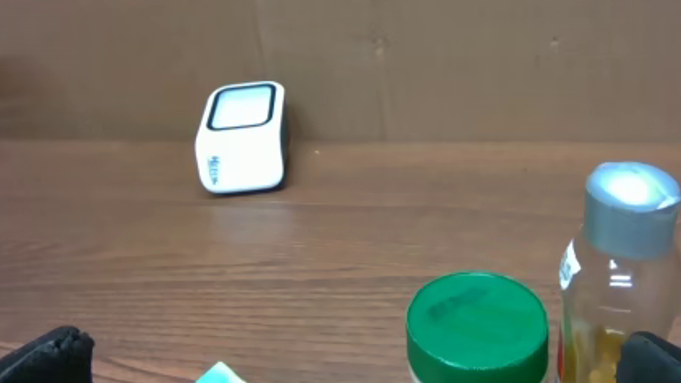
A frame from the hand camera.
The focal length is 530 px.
How far is the surface at [673, 260] from me, looking through this camera in centimetres? Answer in a sentence.
That's 18.7 centimeters.
Judge whether the surface at [542, 46] lies more than 100 centimeters away from the camera. Answer yes or no.
no
Need the closer of the surface at [62, 361] and the surface at [629, 114] to the camera. Answer in a sentence.
Pretty sure it's the surface at [62, 361].
Camera-to-surface at [535, 116] range in centimetres? Tell me briefly.
Maybe 57.3 centimeters.
Could you estimate how far the surface at [477, 169] is from the camera in centimetres? Tell me briefly.
Somewhere near 54.8 centimeters.
What distance separates the surface at [169, 247] from the camera in centimetres? Answer in a sentence.
The camera is 49.4 centimeters from the surface at [169, 247].
Distance, the surface at [629, 114] to the surface at [477, 169] in centimetres? Tell me briefly.
Best guess: 17.4 centimeters.
